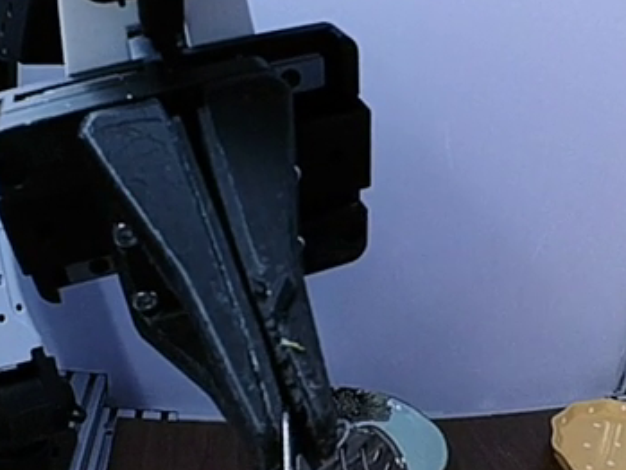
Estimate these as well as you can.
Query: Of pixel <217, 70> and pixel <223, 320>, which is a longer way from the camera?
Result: pixel <217, 70>
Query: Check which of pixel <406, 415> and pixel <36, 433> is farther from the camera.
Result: pixel <406, 415>
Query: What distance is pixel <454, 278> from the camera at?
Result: 0.718m
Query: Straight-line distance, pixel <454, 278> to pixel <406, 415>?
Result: 0.172m
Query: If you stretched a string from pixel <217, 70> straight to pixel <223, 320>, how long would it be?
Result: 0.062m
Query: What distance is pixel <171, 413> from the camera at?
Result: 0.674m
